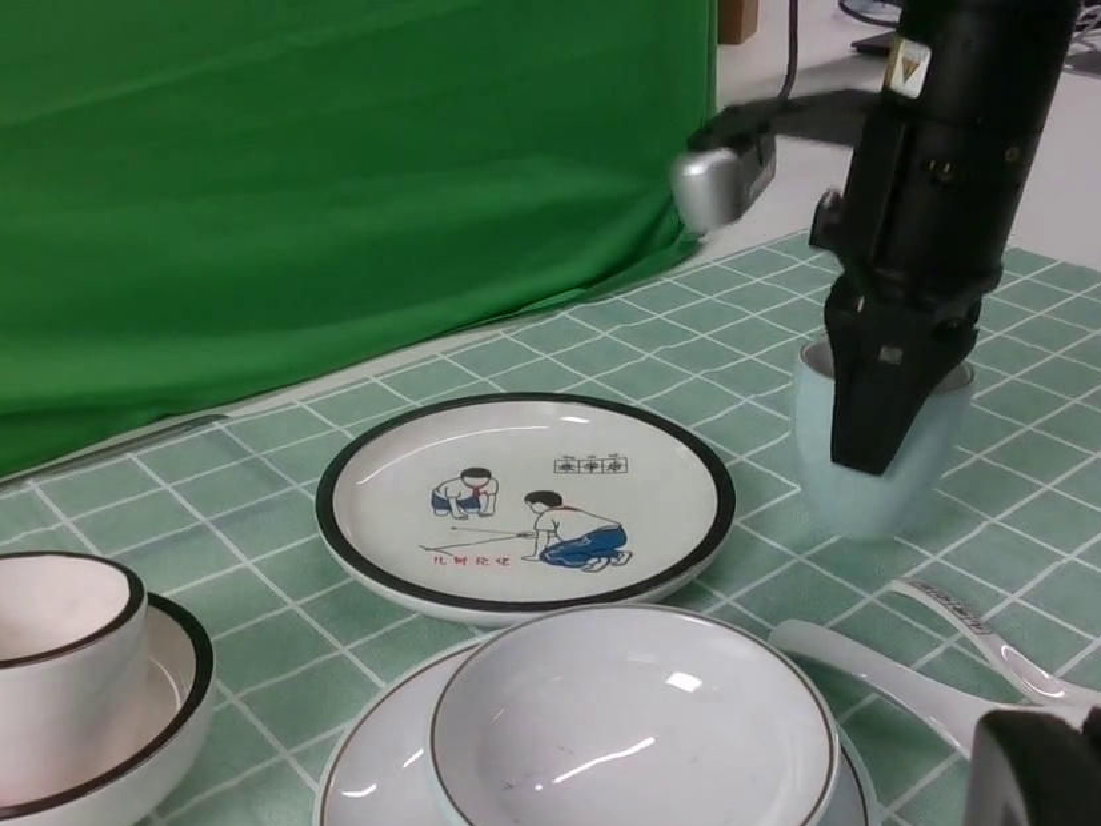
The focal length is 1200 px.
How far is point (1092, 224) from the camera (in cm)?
96.2
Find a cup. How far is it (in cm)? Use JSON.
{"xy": [47, 670], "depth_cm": 34.5}
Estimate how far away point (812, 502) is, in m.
0.543
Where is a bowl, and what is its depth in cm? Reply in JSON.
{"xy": [633, 750], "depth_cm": 42.9}
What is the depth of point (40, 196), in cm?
56.5
